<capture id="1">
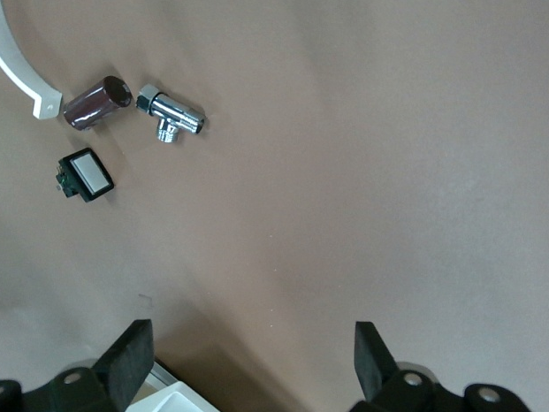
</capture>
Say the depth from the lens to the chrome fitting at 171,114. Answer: Somewhere near 29.8 centimetres.
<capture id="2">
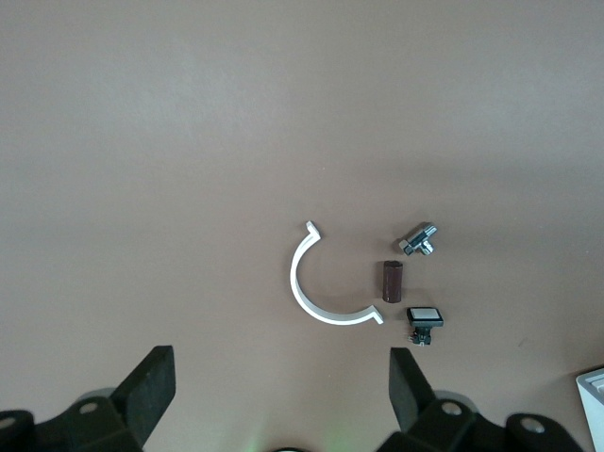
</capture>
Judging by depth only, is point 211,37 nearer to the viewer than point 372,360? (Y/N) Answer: Y
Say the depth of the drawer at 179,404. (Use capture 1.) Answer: Roughly 36.0 centimetres.
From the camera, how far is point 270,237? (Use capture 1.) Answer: The depth is 35.0 centimetres.
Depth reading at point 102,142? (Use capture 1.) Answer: Approximately 35.6 centimetres.
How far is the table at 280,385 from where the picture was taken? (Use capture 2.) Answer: About 64.5 centimetres from the camera.
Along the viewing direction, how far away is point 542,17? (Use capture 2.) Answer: 48.0 centimetres or so.
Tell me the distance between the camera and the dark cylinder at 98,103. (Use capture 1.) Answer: 30.3 centimetres.
